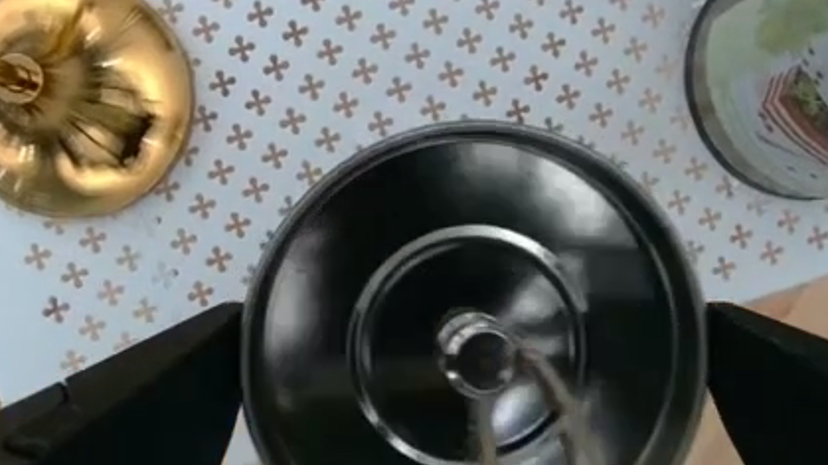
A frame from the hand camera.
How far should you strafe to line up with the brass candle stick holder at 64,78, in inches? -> Approximately 4.0 in left.
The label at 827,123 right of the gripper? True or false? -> True
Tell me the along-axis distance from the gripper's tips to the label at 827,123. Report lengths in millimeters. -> 47 mm or so.
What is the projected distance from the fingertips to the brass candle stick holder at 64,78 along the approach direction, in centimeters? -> About 6.8 cm, forward only.
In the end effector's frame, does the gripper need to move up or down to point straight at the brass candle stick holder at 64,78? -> Move the gripper up.
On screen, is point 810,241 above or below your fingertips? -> Point 810,241 appears above the fingertips in the photo.
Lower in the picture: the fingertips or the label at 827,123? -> The fingertips are lower in the picture.
